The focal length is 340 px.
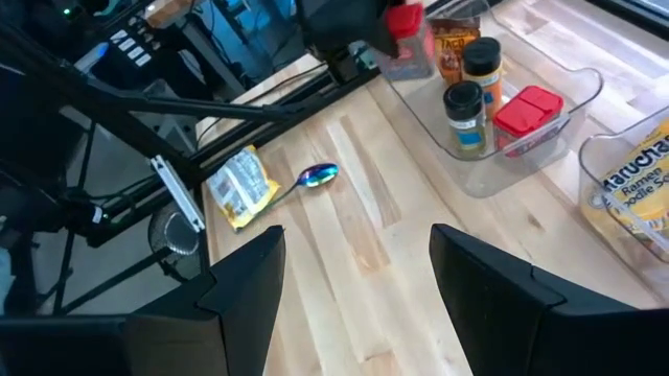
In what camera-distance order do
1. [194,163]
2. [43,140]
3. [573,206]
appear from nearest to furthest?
[573,206] < [194,163] < [43,140]

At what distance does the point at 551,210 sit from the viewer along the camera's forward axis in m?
0.394

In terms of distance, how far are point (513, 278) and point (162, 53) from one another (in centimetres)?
183.8

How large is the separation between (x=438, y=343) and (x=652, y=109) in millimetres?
376

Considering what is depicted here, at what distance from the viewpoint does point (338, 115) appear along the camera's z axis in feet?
2.028

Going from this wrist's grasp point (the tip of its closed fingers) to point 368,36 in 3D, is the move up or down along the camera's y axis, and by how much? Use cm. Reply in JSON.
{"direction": "up", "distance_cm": 15.8}

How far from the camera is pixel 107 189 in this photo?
2.378 meters

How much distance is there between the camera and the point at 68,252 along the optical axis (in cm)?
223.6

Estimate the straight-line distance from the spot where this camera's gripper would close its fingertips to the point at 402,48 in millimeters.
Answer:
339

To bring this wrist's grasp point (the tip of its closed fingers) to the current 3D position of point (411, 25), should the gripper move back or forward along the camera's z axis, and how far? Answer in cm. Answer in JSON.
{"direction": "forward", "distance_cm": 25.9}

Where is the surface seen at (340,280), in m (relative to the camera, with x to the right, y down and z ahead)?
(0.010, 0.127, 0.457)

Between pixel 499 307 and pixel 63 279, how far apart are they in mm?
2711

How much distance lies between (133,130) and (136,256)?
166.6 centimetres

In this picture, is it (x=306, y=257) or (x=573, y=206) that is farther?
(x=306, y=257)

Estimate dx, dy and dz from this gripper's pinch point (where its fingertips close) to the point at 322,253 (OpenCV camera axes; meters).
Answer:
(-0.025, 0.078, 0.381)

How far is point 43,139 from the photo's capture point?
106.56 inches

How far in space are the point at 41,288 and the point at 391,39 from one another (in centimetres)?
272.6

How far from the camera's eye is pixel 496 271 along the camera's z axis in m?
0.078

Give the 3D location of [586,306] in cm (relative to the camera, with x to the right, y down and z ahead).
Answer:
(4.6, 2.2, 6.1)

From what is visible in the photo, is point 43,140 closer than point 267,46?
No

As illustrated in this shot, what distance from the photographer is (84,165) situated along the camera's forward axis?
106.79 inches

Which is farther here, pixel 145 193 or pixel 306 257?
pixel 145 193

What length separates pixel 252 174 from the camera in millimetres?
581

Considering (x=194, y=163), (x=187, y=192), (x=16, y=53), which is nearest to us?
(x=16, y=53)

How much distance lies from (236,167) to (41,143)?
301.6cm

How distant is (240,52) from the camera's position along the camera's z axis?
2481 millimetres

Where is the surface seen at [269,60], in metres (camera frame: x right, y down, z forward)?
(-0.428, -0.847, 2.291)
